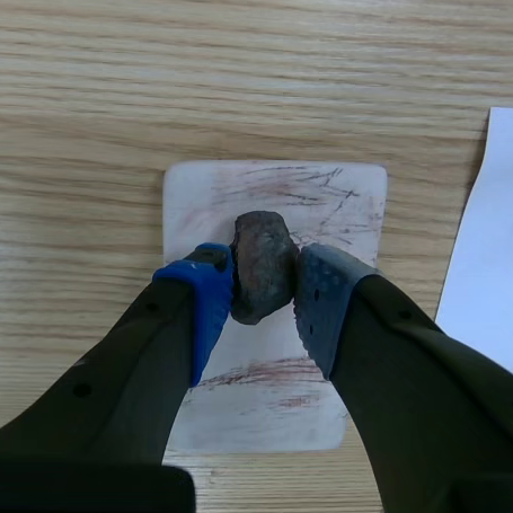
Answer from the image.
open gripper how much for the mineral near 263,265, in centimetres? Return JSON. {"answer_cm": 1.8}
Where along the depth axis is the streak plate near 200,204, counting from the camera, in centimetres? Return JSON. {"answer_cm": 12.1}
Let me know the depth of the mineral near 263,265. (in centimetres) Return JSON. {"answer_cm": 13.3}
